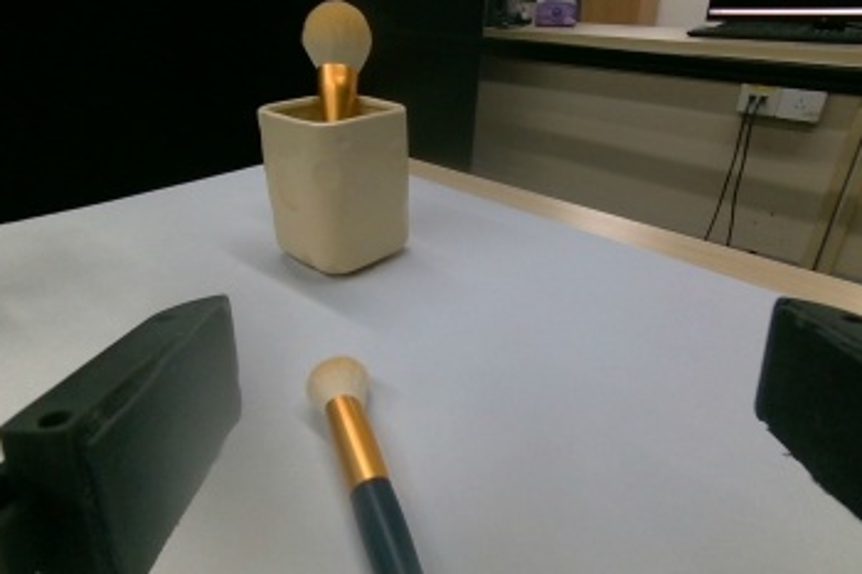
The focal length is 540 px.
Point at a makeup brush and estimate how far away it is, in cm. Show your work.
Pixel: (338, 35)
Edge pixels: (311, 60), (365, 60)
Size in the image = 365 - 311 = 54 px
Physical size ≈ 3.9 cm
Distance = focal length * physical size / size in the image = 540 * 3.9 / 54 = 39.0 cm
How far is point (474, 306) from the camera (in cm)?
34.3
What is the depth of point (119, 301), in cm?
34.5
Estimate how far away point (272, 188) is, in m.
0.373
